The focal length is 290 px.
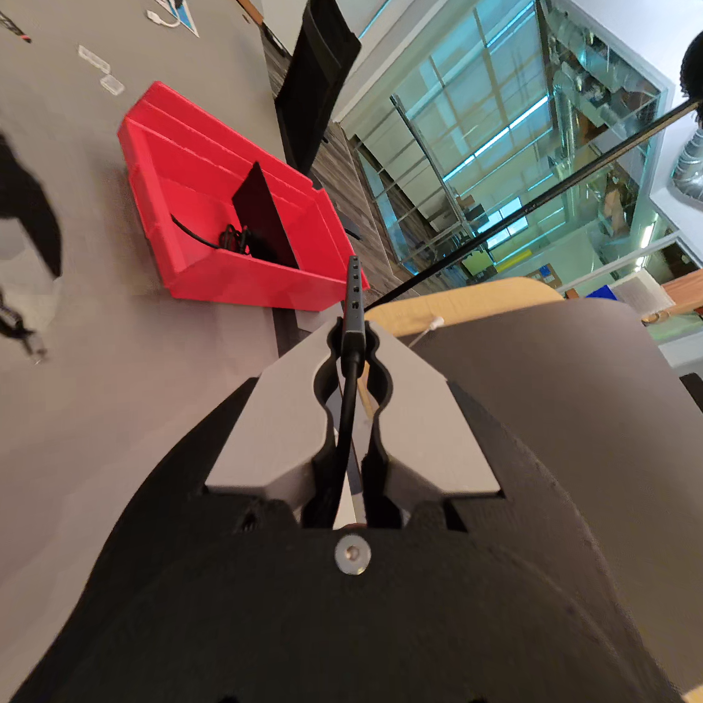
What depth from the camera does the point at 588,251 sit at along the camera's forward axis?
4.720 metres

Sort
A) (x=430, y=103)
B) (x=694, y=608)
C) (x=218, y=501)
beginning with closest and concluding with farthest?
(x=218, y=501) < (x=694, y=608) < (x=430, y=103)

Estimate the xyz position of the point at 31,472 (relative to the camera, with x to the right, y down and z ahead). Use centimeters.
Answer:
(-21.0, 8.0, 19.3)

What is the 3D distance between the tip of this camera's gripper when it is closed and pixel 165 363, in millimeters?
230

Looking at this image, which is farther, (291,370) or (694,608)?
(694,608)

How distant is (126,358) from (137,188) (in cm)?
18.7

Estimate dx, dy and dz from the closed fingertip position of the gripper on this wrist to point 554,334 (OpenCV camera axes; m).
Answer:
(0.198, -0.002, 0.135)

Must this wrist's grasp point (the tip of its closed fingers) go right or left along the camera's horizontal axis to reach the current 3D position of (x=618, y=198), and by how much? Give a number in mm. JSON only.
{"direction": "right", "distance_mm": 3585}

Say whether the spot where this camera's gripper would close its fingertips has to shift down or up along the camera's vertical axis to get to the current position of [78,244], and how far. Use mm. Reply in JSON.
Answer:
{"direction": "up", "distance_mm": 85}

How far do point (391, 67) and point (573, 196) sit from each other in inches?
131.60

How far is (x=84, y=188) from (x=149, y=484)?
38.7cm

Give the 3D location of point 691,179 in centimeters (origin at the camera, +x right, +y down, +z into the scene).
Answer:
(286.0, -144.3, 248.1)

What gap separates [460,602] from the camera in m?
0.044

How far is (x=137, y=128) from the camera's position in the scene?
324 millimetres

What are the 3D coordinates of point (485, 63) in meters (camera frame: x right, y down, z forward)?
(1.918, -4.122, 4.227)

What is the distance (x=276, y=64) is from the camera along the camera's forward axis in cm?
338.1

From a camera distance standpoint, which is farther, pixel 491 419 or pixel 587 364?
pixel 587 364

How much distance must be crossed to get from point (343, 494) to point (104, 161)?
0.487 metres

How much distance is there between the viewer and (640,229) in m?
3.598

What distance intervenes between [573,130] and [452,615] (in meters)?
6.521

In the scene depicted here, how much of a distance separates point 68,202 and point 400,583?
0.411 meters

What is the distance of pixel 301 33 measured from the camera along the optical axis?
0.991 m

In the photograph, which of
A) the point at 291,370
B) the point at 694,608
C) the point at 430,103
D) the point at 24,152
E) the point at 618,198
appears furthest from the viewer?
the point at 430,103

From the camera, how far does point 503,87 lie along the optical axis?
4.517 meters

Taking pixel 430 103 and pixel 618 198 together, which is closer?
pixel 618 198

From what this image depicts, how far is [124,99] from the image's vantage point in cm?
47.3

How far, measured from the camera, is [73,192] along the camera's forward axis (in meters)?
0.293
